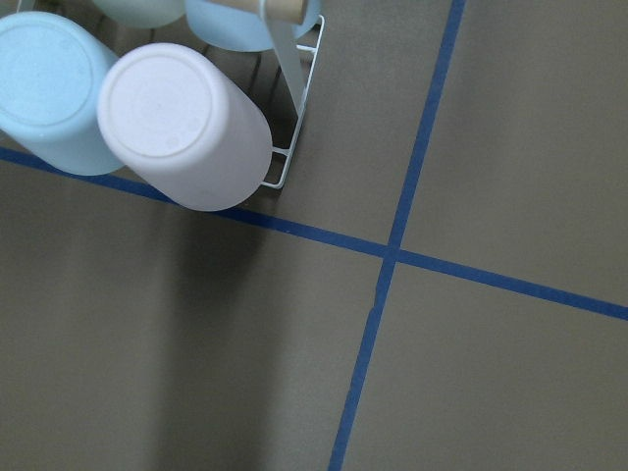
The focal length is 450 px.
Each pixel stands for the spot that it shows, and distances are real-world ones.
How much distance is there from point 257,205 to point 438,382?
0.194 m

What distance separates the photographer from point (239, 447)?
1.163 ft

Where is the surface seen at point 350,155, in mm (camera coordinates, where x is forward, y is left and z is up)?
(347, -27, 60)

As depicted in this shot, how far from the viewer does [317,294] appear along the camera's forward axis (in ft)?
1.150

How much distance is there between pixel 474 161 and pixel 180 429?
30.8 centimetres

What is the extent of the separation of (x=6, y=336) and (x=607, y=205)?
0.478 m

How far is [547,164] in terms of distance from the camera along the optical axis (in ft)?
1.124

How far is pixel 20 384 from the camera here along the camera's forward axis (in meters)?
0.359

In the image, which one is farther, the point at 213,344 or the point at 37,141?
the point at 213,344

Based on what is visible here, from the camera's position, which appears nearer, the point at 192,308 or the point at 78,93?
the point at 78,93

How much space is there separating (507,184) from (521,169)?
0.051 feet

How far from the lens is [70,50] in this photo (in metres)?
0.201

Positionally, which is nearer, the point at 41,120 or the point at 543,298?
the point at 41,120

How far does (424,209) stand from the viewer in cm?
34.6

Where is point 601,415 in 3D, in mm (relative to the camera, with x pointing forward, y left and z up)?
(345, -218, -139)

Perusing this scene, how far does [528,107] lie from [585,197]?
0.265 feet

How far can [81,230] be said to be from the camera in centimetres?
35.6

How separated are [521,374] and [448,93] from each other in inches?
8.70

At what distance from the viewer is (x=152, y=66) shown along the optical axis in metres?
0.194

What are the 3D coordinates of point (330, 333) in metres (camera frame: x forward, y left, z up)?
(0.351, -0.012, -0.077)

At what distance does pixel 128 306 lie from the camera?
35.5cm
